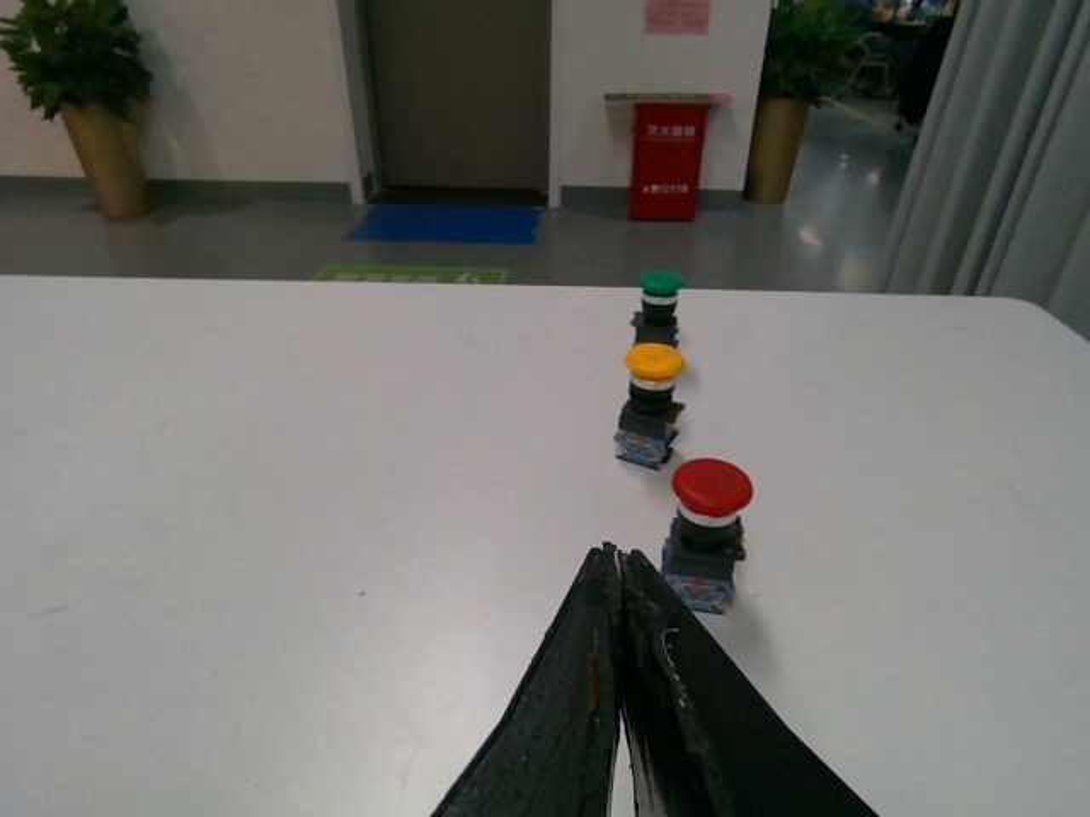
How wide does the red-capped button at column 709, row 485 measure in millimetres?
37
